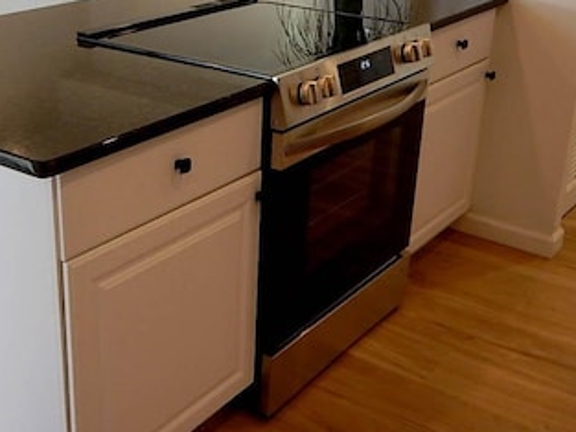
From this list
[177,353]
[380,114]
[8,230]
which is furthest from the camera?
[380,114]

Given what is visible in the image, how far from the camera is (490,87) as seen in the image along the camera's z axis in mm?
2937

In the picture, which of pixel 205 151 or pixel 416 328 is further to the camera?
pixel 416 328

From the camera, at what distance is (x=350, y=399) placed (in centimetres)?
222

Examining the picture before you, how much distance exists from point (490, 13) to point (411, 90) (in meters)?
0.70

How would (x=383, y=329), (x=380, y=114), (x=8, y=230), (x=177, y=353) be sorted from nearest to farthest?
(x=8, y=230) < (x=177, y=353) < (x=380, y=114) < (x=383, y=329)

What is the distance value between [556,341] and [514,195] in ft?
2.17

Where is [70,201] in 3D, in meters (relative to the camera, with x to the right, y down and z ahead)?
(-0.36, -0.02, 1.34)

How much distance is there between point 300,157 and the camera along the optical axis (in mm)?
1847

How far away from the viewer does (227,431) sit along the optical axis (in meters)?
2.07

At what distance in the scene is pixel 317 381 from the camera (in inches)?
89.6

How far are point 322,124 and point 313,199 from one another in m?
0.19

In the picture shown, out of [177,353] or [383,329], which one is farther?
[383,329]

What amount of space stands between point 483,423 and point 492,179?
1.14 m

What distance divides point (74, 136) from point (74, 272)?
237 millimetres

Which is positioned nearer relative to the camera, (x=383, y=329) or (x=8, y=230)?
(x=8, y=230)

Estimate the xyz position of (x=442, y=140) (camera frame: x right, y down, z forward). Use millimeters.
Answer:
(491, -245, 2705)

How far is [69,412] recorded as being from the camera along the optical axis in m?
1.51

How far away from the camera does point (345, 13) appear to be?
241 cm

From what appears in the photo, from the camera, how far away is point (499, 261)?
3.00m

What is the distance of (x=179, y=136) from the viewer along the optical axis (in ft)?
5.03

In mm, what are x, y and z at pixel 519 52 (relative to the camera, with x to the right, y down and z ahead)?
(775, -555, 2849)

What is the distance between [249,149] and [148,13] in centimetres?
80
